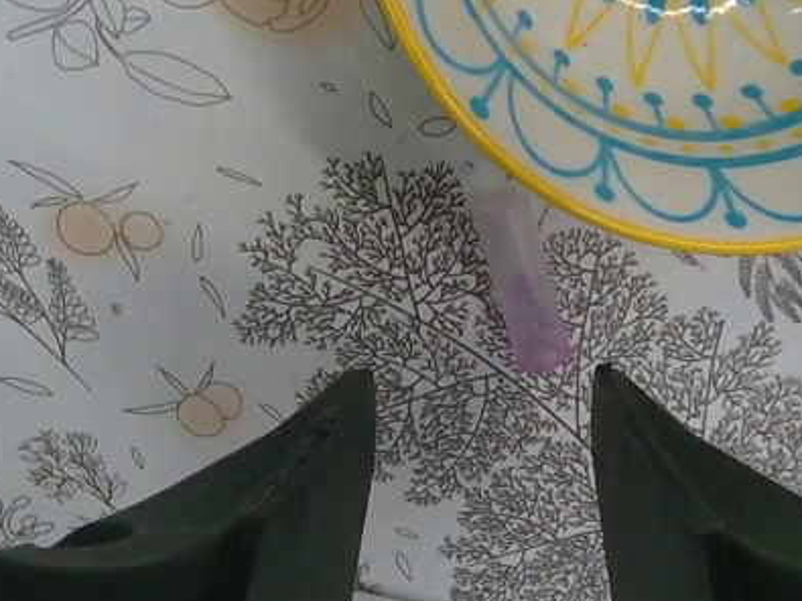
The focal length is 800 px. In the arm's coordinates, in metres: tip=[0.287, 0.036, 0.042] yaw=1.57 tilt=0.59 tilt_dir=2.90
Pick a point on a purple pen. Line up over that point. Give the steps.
Purple pen: pixel (500, 204)
Going straight down, the gripper lands at: (462, 324)
Offset right in the picture ≈ 0.008 m
Offset up in the picture ≈ 0.027 m
Picture right, in the arm's axes = (cos(yaw), sin(yaw)) = (cos(1.57), sin(1.57)) = (0.001, 1.000)
Picture up, in the arm's axes = (-sin(yaw), cos(yaw)) = (-1.000, 0.001)
Move = offset right × picture right + offset up × picture up = 0.008 × (0.001, 1.000) + 0.027 × (-1.000, 0.001) = (-0.027, 0.008) m
Target = tip + move = (0.287, 0.036) + (-0.027, 0.008) = (0.260, 0.044) m
Length of the move = √((-0.027)² + 0.008²) = 0.028 m
Lined up before moving (within 0.02 m)? 0.028 ≥ 0.02, so no
